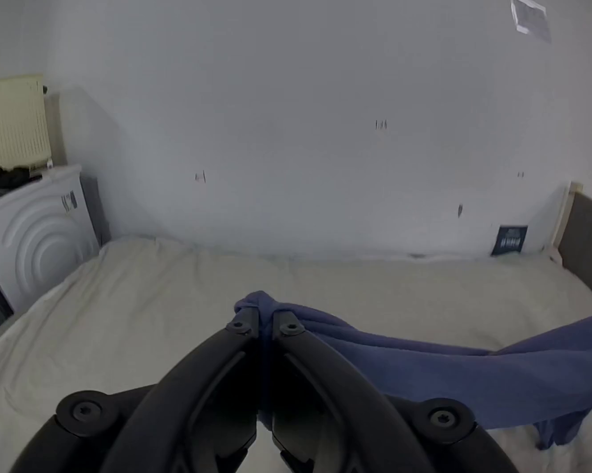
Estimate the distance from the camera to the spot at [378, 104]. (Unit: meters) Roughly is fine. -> 0.69 metres
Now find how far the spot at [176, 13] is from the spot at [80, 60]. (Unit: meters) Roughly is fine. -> 0.59 metres
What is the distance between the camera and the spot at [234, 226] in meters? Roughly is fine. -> 0.97 metres
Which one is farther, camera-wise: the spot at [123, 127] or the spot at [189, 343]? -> the spot at [123, 127]
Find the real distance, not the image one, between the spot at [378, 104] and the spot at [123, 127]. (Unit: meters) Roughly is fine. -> 1.01 metres
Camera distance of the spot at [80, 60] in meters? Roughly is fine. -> 0.67 metres
